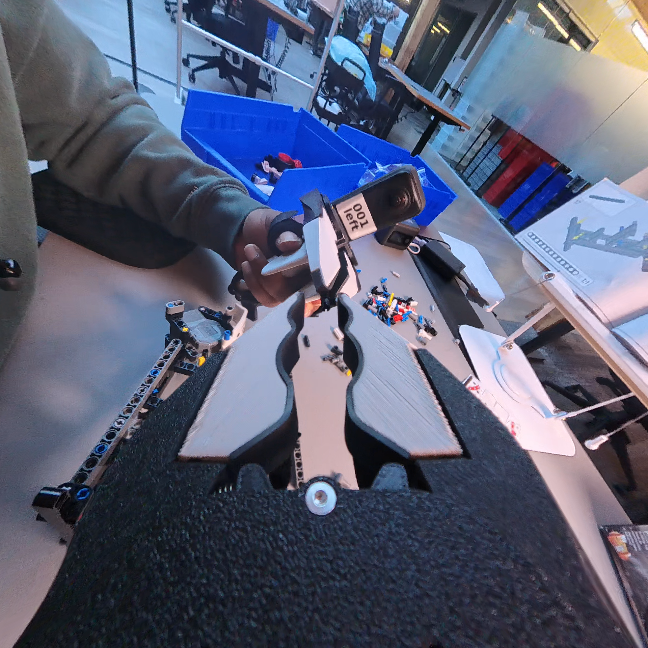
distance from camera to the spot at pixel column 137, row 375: 9.7 inches
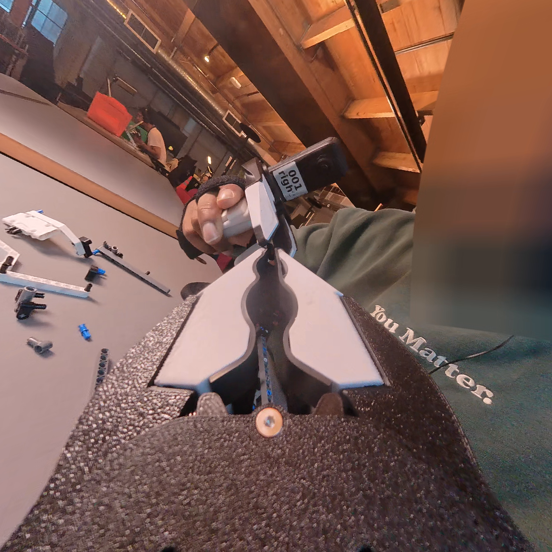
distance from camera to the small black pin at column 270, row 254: 5.5 inches
